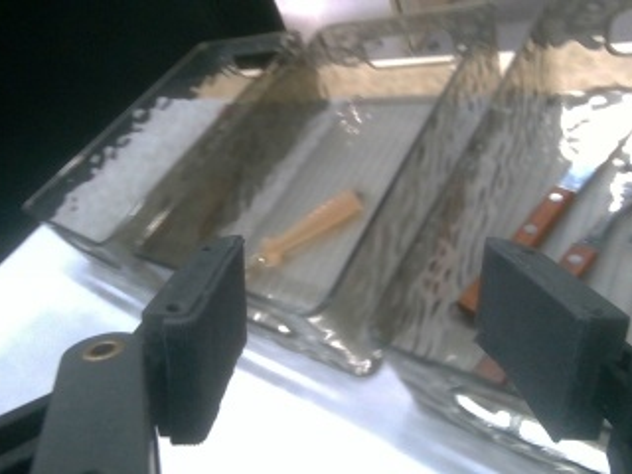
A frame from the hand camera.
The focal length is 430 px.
Between point (265, 127) and the matching handle seen at (577, 259), the object deeper in the scene is point (265, 127).
Looking through the camera, the reddish wooden handle seen at (546, 212) is about 24.3 centimeters away.
Taking depth into account, point (557, 251) and the matching handle seen at (577, 259) are 1.5 centimeters apart.
From the viewpoint of this photo, point (222, 315) is 8.1 centimeters away.
